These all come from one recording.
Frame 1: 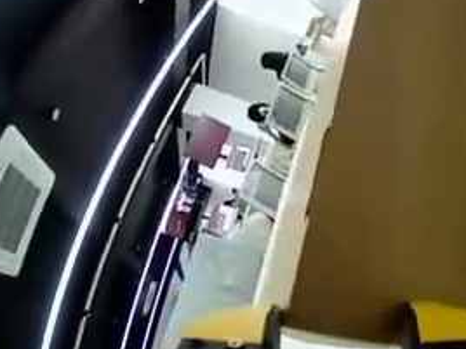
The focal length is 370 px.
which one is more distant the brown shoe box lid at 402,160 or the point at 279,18 the point at 279,18
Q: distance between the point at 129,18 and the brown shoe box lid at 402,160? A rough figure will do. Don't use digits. four hundred eleven centimetres
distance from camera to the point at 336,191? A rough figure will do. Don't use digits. thirteen centimetres
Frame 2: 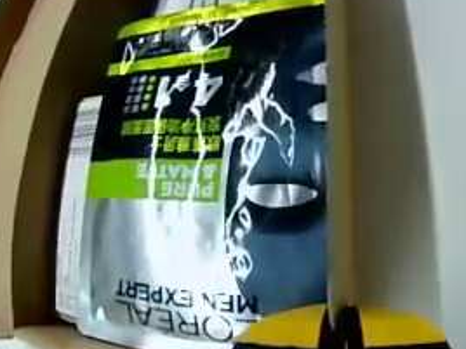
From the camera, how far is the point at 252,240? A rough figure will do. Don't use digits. thirteen centimetres
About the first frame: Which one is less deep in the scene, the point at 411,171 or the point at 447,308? the point at 447,308
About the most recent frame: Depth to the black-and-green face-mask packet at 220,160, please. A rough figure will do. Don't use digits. fifteen centimetres
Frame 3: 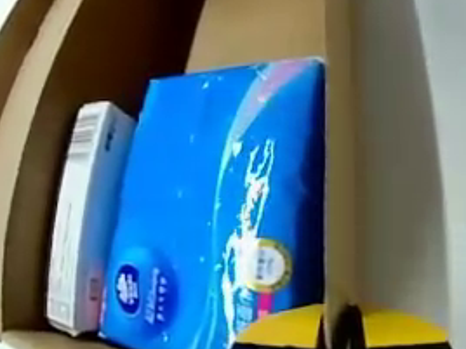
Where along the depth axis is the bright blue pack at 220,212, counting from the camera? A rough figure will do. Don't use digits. fifteen centimetres
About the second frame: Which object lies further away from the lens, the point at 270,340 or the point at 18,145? the point at 18,145
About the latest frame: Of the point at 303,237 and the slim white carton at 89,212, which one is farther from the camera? the slim white carton at 89,212
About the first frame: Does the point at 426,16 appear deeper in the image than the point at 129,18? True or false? false
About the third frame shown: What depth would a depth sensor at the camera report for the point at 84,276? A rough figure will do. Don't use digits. seventeen centimetres
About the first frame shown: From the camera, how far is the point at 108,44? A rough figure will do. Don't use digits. three hundred forty-nine centimetres
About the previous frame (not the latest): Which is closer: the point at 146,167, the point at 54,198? the point at 146,167
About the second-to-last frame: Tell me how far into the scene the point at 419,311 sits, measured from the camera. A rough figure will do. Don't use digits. sixteen centimetres
